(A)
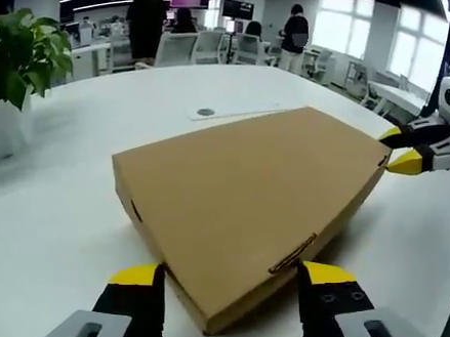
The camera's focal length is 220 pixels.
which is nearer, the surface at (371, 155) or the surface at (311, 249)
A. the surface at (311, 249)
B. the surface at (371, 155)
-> A.
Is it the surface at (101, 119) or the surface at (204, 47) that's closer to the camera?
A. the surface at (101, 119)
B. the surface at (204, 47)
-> A.
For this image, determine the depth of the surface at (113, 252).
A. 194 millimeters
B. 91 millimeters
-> A.
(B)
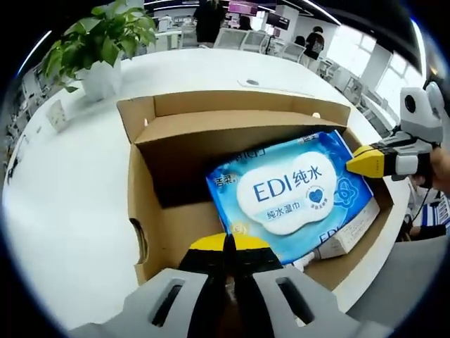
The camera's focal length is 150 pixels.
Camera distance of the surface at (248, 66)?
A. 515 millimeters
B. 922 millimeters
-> A.
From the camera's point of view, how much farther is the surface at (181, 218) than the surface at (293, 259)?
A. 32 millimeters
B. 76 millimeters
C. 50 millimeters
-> C.
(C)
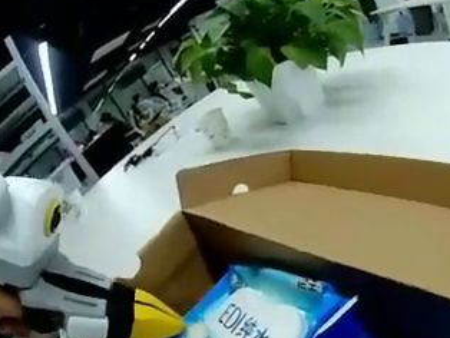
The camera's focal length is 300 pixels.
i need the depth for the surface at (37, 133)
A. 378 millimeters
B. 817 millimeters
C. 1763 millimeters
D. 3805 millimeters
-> C.
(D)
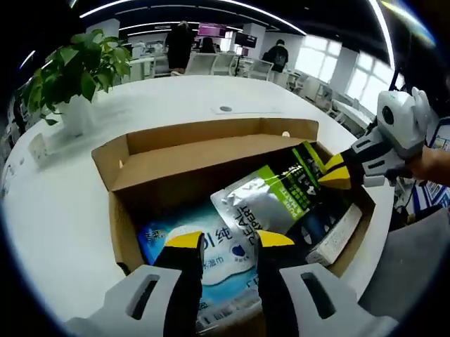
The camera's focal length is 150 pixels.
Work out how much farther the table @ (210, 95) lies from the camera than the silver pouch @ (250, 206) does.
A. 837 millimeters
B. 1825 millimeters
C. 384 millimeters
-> C.
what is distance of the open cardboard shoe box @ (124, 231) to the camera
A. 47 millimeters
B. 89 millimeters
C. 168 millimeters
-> B.
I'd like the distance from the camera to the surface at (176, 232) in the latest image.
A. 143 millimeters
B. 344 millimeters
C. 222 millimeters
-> A.
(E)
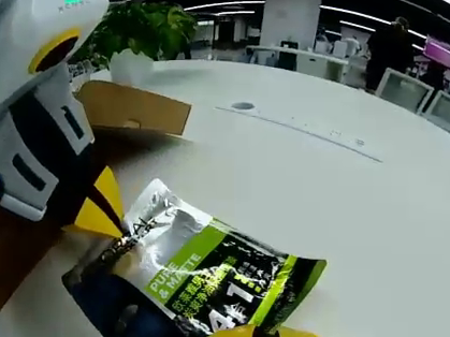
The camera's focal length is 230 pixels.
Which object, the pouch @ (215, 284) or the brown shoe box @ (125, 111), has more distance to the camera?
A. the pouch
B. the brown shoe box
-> B.
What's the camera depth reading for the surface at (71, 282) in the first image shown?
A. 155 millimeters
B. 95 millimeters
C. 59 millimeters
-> A.
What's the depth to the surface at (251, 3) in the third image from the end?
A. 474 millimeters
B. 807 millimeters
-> A.
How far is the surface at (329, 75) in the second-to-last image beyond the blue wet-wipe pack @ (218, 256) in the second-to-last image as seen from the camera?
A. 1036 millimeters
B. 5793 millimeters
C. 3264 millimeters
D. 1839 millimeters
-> C.
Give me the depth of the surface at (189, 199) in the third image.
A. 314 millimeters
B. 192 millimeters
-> A.
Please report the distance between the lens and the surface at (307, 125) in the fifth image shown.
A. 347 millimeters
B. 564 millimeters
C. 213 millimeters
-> A.
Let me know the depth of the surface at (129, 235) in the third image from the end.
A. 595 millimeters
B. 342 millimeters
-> A.
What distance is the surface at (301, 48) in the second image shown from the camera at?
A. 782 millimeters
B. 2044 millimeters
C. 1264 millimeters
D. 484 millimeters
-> B.
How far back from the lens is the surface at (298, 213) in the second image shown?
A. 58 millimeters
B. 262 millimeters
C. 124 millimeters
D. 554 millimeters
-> C.
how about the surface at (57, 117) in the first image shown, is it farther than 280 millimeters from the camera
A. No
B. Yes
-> B.
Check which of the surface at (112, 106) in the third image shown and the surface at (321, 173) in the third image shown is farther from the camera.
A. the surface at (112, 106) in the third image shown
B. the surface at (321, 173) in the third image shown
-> A.
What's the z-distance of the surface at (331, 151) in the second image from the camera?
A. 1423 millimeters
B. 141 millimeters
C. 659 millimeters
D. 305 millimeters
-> B.
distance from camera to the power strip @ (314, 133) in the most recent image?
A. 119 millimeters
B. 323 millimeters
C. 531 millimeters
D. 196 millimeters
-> B.
